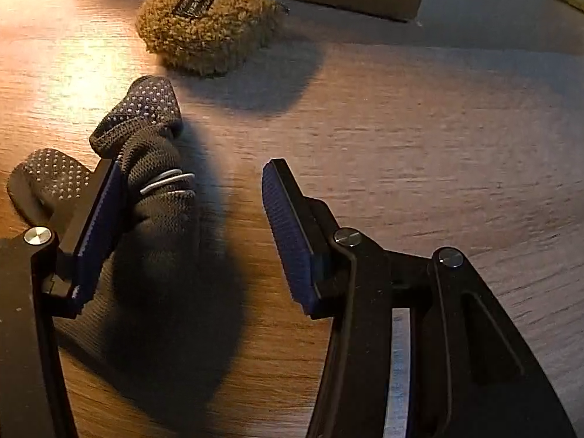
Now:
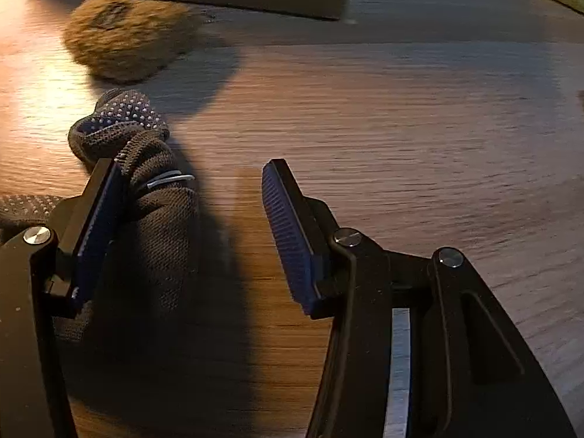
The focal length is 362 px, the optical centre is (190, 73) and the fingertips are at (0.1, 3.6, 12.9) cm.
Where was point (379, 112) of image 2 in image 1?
[451, 114]
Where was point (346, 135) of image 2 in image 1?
[425, 136]
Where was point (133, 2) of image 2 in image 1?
out of view
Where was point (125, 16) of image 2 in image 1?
[210, 5]
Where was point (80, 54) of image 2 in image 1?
[162, 43]
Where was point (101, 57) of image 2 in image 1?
[186, 48]
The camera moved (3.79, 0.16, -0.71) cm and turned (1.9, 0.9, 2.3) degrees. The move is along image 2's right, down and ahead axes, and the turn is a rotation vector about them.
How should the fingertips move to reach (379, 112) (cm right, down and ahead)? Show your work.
In image 1: (451, 114)
Lens distortion: too large to triangulate
Depth by eye: about 14.7 cm
Right of the camera: about 8.5 cm
Down from the camera: about 1.8 cm
From the fingertips = (right, down, depth) - fingertips = (8.5, 1.8, 14.7) - (0.1, 3.6, 12.9) = (8.4, -1.8, 1.8) cm
Between the fingers? no
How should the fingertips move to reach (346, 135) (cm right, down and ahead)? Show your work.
In image 1: (425, 136)
Lens distortion: too large to triangulate
Depth by eye: about 14.3 cm
Right of the camera: about 6.6 cm
Down from the camera: about 2.7 cm
From the fingertips = (right, down, depth) - fingertips = (6.6, 2.7, 14.3) - (0.1, 3.6, 12.9) = (6.5, -0.9, 1.4) cm
Between the fingers? no
